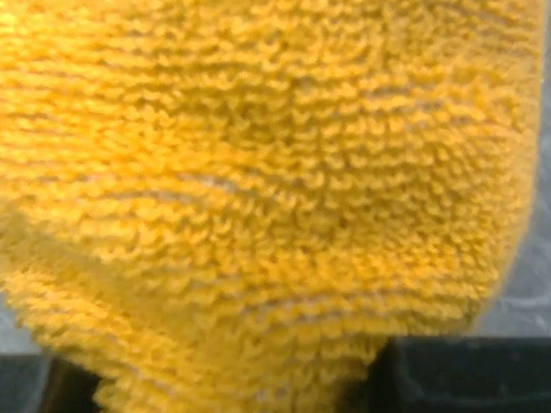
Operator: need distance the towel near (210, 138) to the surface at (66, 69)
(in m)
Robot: 0.020 m
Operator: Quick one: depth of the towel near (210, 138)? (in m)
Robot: 0.063 m
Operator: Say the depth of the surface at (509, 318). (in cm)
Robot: 29.6 cm
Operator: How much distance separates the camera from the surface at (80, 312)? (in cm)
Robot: 6.5 cm
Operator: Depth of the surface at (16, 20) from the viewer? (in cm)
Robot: 6.6 cm
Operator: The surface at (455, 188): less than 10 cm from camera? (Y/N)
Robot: Y
